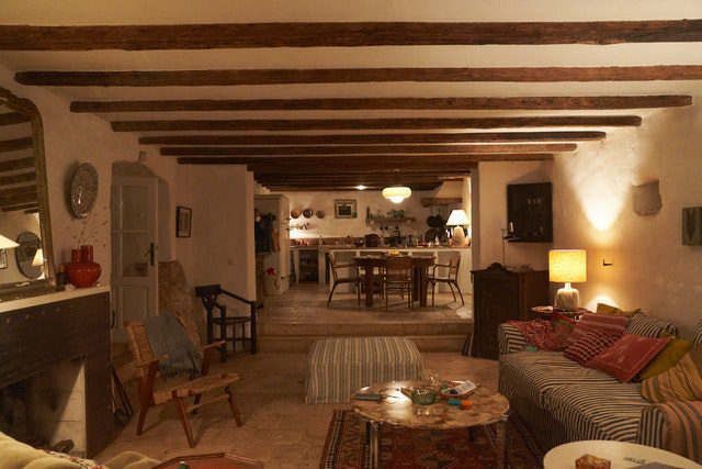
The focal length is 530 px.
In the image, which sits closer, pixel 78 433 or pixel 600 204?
pixel 78 433

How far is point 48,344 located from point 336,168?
17.0 ft

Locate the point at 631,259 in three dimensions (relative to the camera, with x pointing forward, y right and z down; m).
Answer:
(5.20, 2.75, 0.25)

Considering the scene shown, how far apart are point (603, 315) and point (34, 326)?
436 centimetres

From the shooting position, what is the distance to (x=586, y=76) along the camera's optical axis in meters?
3.66

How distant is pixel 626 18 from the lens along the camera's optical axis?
2844 millimetres

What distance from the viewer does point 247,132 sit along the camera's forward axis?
5.73 m

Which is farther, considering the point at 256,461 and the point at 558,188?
the point at 558,188

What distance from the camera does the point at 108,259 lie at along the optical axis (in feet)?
16.9

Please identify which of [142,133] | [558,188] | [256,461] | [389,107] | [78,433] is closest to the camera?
[256,461]

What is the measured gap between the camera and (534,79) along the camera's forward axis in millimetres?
3678

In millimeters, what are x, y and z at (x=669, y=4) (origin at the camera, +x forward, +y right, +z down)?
(2682, 1612, -1160)

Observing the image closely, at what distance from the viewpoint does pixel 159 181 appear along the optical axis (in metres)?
6.70

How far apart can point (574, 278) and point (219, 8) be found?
443cm

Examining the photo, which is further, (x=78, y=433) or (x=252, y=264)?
(x=252, y=264)

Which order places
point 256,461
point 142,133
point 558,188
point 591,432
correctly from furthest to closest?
point 558,188 → point 142,133 → point 591,432 → point 256,461

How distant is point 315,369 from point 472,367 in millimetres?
2202

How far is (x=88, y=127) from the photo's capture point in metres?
4.77

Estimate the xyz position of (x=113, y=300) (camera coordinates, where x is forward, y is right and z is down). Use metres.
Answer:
(6.18, -2.77, 0.77)

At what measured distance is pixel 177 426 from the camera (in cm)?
443

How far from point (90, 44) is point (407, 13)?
5.68 ft

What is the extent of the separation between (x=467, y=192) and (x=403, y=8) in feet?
27.9

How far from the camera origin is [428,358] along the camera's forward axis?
22.1 feet
